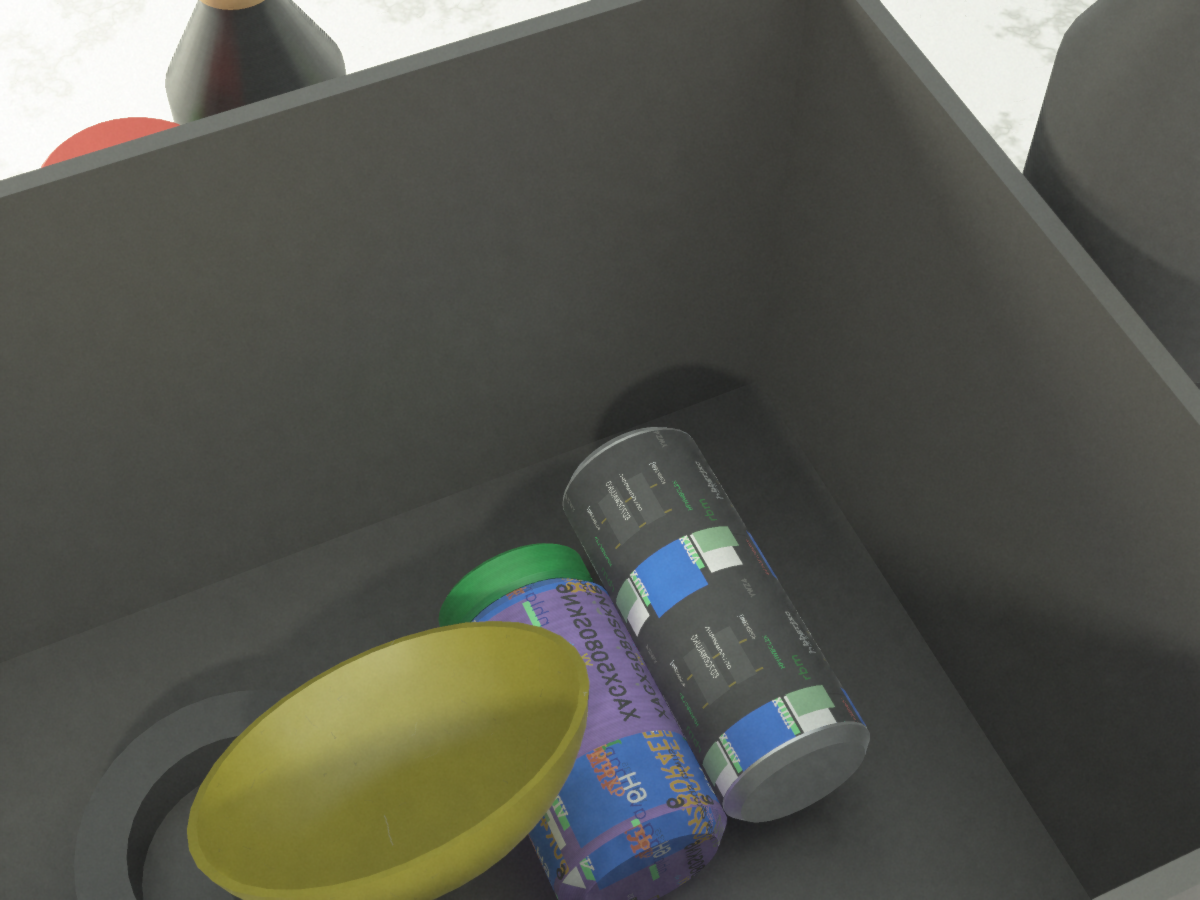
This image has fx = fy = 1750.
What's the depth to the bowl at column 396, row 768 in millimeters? About 555 mm from the camera.
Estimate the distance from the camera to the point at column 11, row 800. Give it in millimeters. I'd say 603 mm.
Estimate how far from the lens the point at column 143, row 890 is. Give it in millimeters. Looks like 585 mm.
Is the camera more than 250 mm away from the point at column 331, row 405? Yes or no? yes
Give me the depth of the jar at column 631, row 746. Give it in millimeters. The camera is 551 mm from the jar at column 631, row 746.
